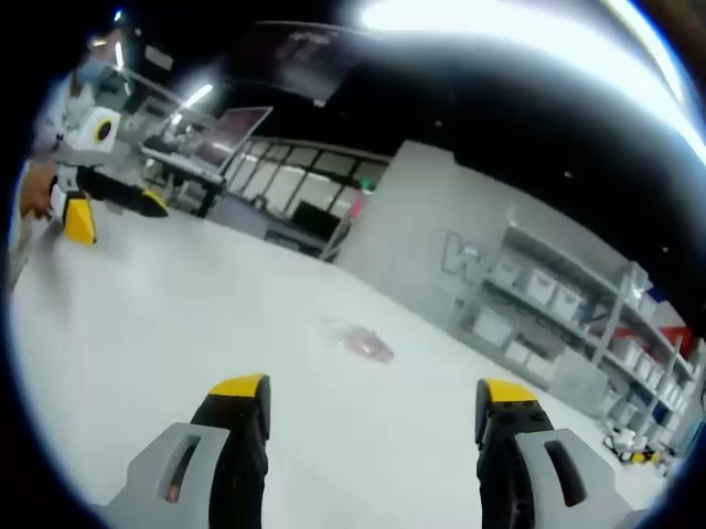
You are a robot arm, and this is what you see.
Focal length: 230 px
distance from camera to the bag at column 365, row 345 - 35.3 cm.
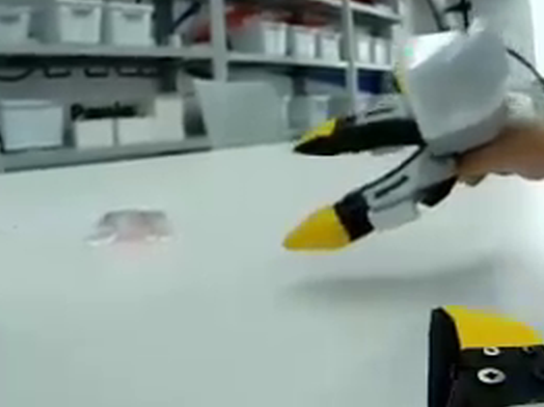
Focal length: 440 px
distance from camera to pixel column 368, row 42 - 402.2 cm.
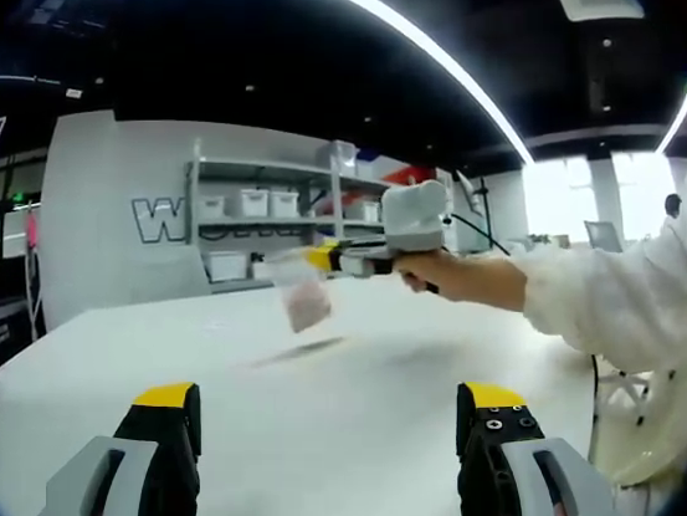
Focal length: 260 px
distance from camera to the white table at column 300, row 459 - 13.8 cm.
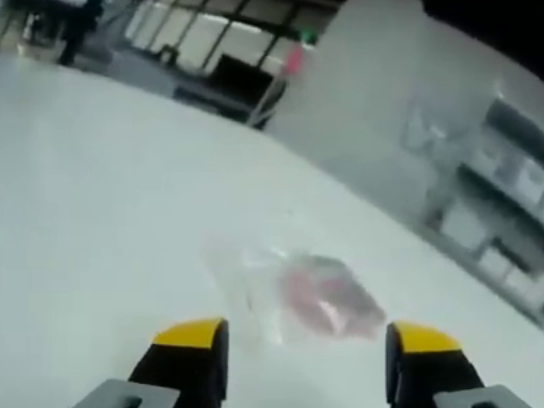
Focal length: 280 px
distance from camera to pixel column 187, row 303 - 14.2 cm.
